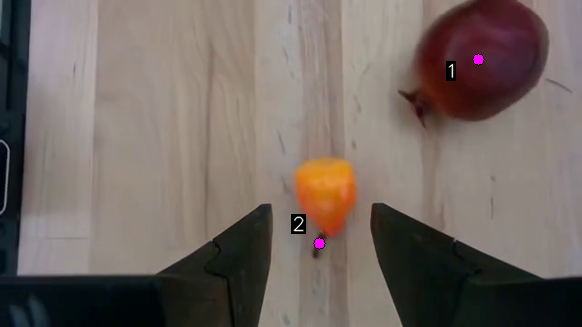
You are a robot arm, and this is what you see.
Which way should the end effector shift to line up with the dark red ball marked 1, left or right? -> right
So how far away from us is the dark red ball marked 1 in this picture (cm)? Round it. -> 10
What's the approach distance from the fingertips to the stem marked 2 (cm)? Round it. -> 3
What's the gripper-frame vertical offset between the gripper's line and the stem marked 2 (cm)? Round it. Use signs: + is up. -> -3
